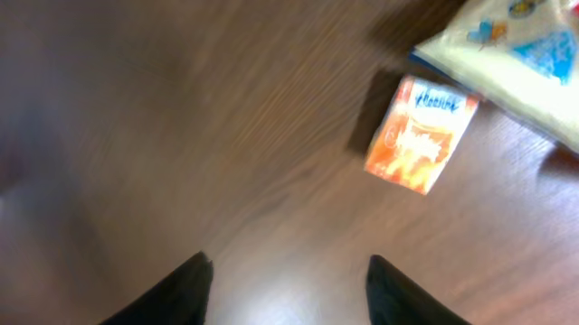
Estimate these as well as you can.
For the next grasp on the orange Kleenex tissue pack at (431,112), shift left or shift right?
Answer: right
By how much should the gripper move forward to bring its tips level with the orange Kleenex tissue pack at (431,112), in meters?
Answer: 0.128
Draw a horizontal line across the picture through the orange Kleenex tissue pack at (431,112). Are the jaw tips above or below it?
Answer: below
